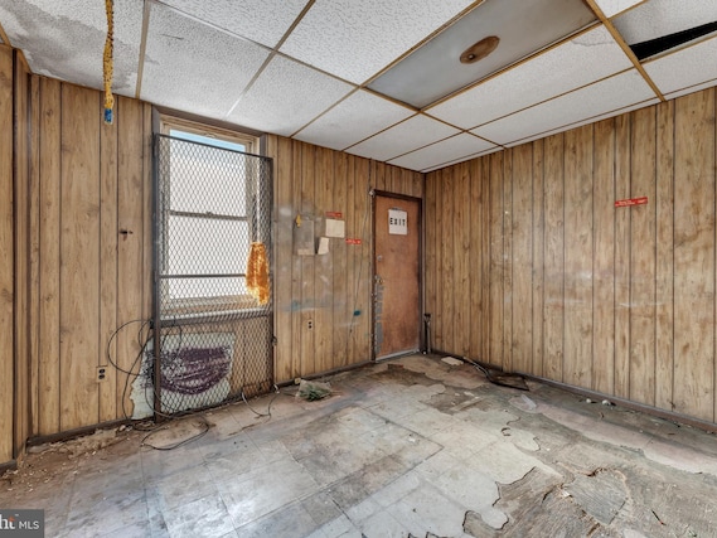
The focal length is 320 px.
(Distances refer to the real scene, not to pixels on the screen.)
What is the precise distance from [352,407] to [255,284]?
1426 millimetres

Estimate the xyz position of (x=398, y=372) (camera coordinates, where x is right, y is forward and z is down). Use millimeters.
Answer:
(475, 3828, 1222)

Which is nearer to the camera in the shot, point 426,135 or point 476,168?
point 426,135

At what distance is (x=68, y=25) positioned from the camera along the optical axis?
69.1 inches

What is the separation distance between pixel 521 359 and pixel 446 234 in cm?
179

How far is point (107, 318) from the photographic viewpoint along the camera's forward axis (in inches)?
96.8

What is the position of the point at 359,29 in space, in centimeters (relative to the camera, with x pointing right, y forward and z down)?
(1, 175, -130)

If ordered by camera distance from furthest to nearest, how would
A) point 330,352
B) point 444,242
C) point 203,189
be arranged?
point 444,242 → point 330,352 → point 203,189

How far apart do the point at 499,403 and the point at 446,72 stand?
277 centimetres

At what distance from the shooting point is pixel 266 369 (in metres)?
3.22

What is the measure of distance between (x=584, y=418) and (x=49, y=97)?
4.71 meters

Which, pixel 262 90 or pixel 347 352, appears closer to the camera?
pixel 262 90

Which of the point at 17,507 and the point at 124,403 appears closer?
the point at 17,507

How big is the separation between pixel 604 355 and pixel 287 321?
10.0 feet

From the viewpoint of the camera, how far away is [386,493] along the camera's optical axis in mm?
1821

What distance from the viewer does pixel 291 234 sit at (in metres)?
3.38

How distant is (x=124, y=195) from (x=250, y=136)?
1229 mm

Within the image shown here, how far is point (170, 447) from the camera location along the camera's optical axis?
2.27 metres

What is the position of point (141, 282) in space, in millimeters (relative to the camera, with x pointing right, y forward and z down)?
(-1726, 2585, 110)

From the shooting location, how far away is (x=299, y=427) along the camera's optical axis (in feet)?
8.37

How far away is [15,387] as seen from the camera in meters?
2.04

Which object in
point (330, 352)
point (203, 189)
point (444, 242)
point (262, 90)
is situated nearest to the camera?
point (262, 90)

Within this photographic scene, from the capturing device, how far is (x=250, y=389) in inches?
122
